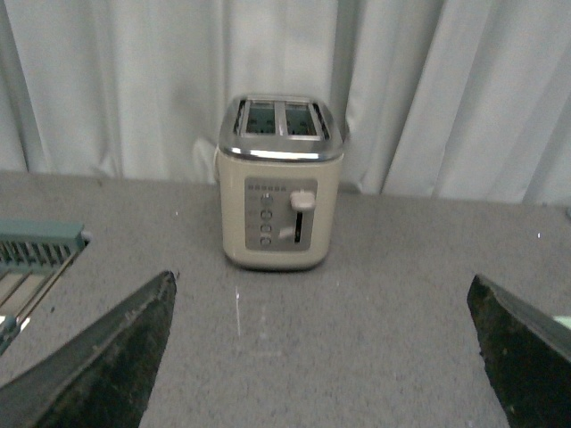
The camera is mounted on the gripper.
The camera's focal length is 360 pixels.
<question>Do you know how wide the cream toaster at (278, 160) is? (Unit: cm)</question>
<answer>14.2 cm</answer>
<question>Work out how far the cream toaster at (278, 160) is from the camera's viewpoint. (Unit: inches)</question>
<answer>15.6 in</answer>
